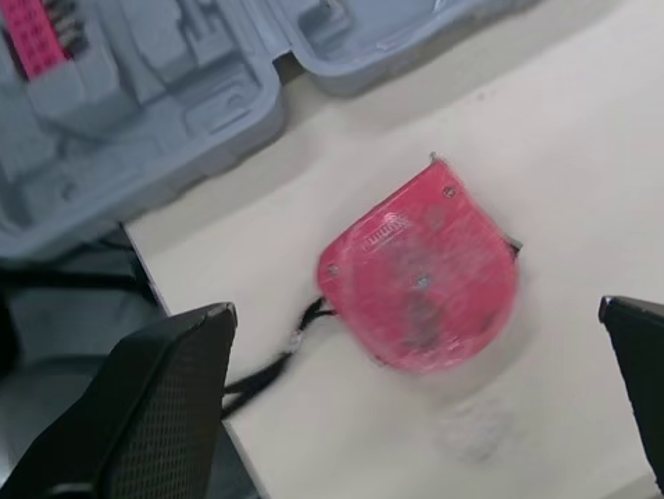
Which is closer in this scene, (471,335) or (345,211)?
(471,335)

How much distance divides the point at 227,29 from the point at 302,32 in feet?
0.093

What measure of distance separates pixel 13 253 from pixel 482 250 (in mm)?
158

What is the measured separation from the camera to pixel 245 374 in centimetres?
19.0

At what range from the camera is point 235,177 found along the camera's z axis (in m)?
0.206

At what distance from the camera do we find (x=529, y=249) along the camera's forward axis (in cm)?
18.4

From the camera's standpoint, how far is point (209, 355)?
9.0cm

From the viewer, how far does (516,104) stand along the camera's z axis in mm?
195

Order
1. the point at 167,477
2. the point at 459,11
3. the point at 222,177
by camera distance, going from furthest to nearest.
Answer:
the point at 222,177, the point at 459,11, the point at 167,477

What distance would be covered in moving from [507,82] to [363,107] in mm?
53

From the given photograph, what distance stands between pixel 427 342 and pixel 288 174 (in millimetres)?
80

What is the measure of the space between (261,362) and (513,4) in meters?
0.158

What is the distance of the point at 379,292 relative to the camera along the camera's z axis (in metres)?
0.178

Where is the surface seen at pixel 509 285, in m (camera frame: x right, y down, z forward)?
(0.057, 0.012, 0.173)

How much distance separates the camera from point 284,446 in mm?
182

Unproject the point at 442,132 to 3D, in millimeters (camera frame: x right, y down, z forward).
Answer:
(40, -42, 198)

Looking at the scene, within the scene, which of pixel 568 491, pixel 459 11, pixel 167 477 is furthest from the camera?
pixel 459 11

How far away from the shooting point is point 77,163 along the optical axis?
0.211 m

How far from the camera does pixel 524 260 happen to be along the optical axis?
0.183m

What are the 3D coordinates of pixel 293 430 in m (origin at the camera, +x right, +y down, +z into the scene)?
(-0.013, 0.061, 0.183)

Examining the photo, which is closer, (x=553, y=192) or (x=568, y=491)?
(x=568, y=491)

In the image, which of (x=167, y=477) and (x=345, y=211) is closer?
(x=167, y=477)

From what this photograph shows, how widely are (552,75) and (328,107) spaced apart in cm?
8.2
